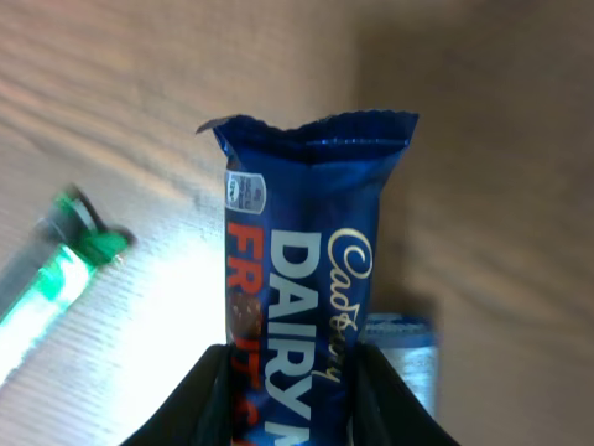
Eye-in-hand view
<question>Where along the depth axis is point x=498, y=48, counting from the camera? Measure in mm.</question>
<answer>165 mm</answer>
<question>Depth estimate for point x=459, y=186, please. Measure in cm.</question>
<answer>17.5 cm</answer>
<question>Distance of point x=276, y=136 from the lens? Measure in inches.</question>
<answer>3.0 in</answer>
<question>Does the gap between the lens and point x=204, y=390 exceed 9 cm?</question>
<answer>No</answer>
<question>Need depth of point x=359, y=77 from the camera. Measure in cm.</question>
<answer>16.9 cm</answer>
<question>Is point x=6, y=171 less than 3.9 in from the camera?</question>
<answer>No</answer>
